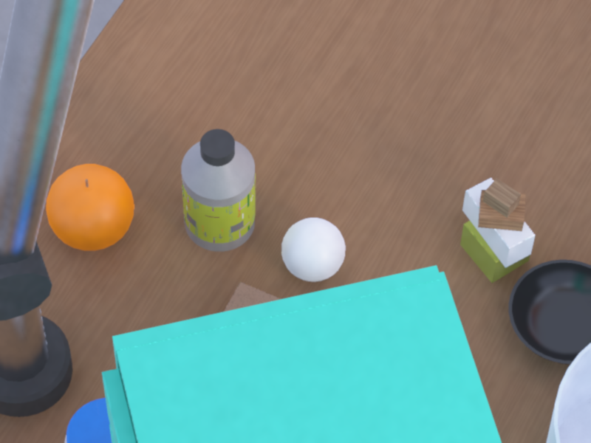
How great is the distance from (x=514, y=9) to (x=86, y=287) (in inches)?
19.94

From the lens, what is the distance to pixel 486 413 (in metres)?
1.33

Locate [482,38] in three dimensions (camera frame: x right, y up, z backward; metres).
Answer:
(0.180, 0.177, -1.996)

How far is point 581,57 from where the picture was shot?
198.6 cm

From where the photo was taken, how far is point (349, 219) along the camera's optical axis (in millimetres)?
1889

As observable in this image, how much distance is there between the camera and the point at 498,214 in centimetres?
179.0

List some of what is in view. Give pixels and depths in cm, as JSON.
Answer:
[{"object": "bowl", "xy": [553, 309], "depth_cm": 184.0}, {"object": "bottle", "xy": [219, 192], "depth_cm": 179.0}]

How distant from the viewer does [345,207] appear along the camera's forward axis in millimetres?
1895

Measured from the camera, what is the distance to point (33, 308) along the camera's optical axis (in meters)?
1.64

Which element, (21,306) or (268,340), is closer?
(268,340)

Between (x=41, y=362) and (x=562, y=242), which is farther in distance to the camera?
(x=562, y=242)

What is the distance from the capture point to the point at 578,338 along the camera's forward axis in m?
1.83

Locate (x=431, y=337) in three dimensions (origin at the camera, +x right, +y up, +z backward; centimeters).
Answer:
(8.9, -7.6, -136.3)

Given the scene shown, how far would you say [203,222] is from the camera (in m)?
1.83

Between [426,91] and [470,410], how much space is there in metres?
0.67

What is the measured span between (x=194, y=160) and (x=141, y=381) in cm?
47.7

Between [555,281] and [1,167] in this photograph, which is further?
[555,281]

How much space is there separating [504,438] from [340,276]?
211 millimetres
